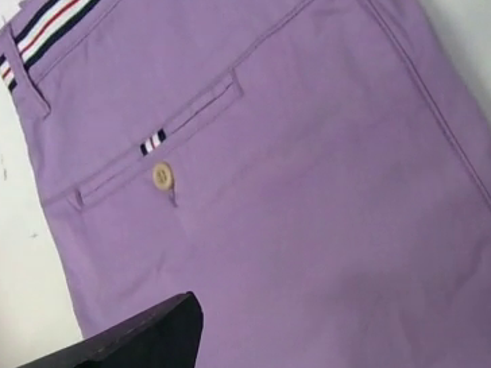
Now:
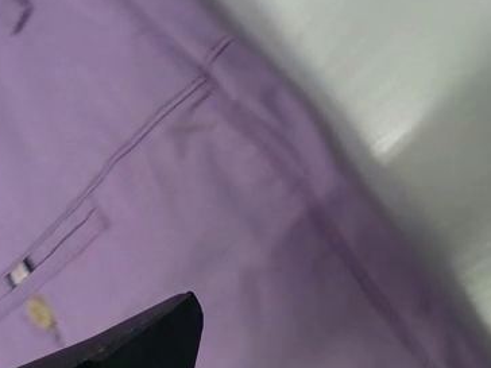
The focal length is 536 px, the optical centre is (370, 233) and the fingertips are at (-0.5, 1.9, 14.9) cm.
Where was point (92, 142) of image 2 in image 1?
[246, 25]
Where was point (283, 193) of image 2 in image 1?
[394, 63]
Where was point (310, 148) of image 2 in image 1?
[418, 33]
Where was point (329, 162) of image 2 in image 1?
[431, 43]
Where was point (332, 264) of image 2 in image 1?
[422, 122]
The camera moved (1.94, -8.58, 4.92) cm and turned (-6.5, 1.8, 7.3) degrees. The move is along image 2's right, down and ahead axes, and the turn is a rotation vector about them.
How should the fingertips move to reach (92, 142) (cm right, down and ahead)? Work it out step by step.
Match in image 1: (246, 25)
Lens distortion: small
With the camera's turn undone = (246, 25) rotated by (6.5, -1.8, -7.3) degrees = (190, -31)
Disparity in y = -31 - 142 = -173 px
Pixels from centre = -31 - 233 = -264 px
Depth = (focal length · move down - pixels from centre · move ahead) / disparity = (536 · (-8.58) - (-264) · 4.92) / (-173) = (-4598.88 - (-1298.88)) / (-173) = -3300 / (-173) = 19.1 cm
Right of the camera = (x - centre x) · depth / focal length = (92 - 370) · 19.1 / 536 = -9.9 cm
Down from the camera = (y - centre y) · depth / focal length = (142 - 233) · 19.1 / 536 = -3.2 cm
Offset = (right, down, depth) - fingertips = (-9.9, -3.2, 19.1) - (-0.5, 1.9, 14.9) = (-9.4, -5.1, 4.2) cm
Is that point where the fingertips would close? no
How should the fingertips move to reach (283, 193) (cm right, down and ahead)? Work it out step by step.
Match in image 1: (394, 63)
Lens distortion: small
With the camera's turn undone = (394, 63) rotated by (6.5, -1.8, -7.3) degrees = (351, -7)
Disparity in y = -7 - 193 = -200 px
Pixels from centre = -7 - 233 = -240 px
Depth = (focal length · move down - pixels from centre · move ahead) / disparity = (536 · (-8.58) - (-240) · 4.92) / (-200) = (-4598.88 - (-1180.8)) / (-200) = -3418.08 / (-200) = 17.1 cm
Right of the camera = (x - centre x) · depth / focal length = (283 - 370) · 17.1 / 536 = -2.8 cm
Down from the camera = (y - centre y) · depth / focal length = (193 - 233) · 17.1 / 536 = -1.3 cm
Offset = (right, down, depth) - fingertips = (-2.8, -1.3, 17.1) - (-0.5, 1.9, 14.9) = (-2.3, -3.2, 2.2) cm
Is that point where the fingertips would close? no
